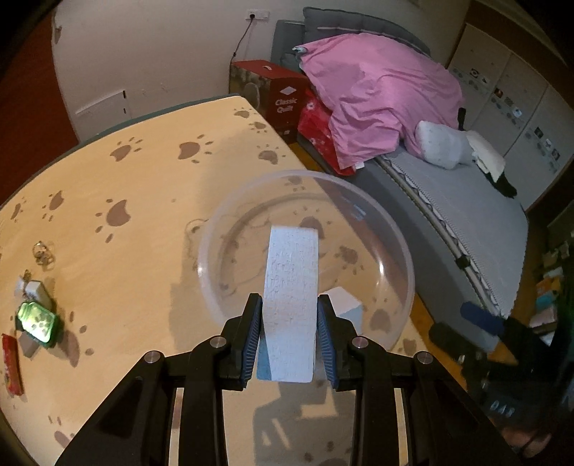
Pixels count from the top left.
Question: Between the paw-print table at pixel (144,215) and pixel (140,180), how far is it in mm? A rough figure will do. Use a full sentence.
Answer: The straight-line distance between pixel (140,180) and the paw-print table at pixel (144,215) is 66 millimeters.

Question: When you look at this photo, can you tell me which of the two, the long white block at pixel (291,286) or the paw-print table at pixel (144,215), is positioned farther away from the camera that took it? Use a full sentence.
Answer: Between the long white block at pixel (291,286) and the paw-print table at pixel (144,215), the greater distance from the camera belongs to the paw-print table.

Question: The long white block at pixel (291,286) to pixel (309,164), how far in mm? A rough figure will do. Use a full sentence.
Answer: distance from the long white block at pixel (291,286) to pixel (309,164) is roughly 1369 millimeters

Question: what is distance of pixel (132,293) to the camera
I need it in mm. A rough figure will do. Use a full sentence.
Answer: The camera sees pixel (132,293) at a depth of 187 millimeters.

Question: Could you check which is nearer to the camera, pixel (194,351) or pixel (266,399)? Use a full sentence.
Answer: Comparing pixel (194,351) and pixel (266,399), the smaller distance from the camera belongs to pixel (194,351).

